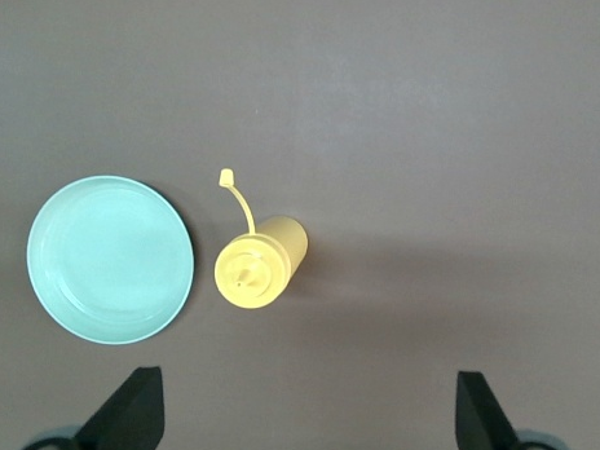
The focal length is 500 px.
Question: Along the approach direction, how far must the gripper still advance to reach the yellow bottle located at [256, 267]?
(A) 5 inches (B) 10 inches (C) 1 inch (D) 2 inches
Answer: B

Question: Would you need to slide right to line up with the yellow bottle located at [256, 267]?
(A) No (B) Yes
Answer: A

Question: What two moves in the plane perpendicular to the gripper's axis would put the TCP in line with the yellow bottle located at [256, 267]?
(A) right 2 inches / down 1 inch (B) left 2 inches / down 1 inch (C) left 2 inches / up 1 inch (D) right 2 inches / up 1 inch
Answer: B

